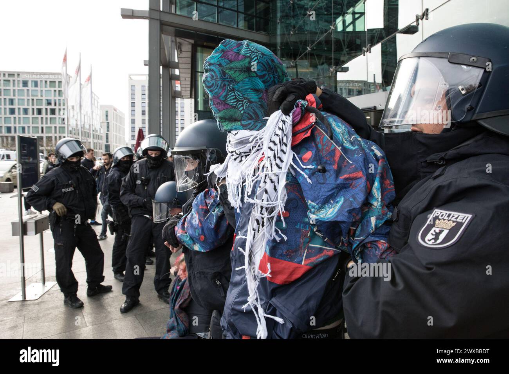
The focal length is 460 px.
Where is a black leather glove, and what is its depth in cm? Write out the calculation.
Position in the image: (289, 94)
Endpoints: (268, 105), (314, 82)
Span in the image = sqrt((314 - 268)**2 + (105 - 82)**2) = 51 px
Physical span ~ 15.9 cm
Depth = focal length * physical span / span in the image = 460 * 15.9 / 51 = 143.4 cm
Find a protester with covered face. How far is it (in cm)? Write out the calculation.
Position in the image: (289, 200)
Endpoints: (263, 47), (312, 337)
Span in the image = sqrt((312 - 263)**2 + (337 - 47)**2) = 294 px
Physical span ~ 86.9 cm
Depth = focal length * physical span / span in the image = 460 * 86.9 / 294 = 136.0 cm
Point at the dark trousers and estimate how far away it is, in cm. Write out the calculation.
Position in the image: (140, 256)
Endpoints: (138, 296), (147, 218)
Span in the image = sqrt((147 - 138)**2 + (296 - 218)**2) = 79 px
Physical span ~ 67.2 cm
Depth = focal length * physical span / span in the image = 460 * 67.2 / 79 = 391.3 cm
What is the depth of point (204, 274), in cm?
182.0
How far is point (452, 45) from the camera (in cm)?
137.8
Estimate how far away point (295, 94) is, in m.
1.371
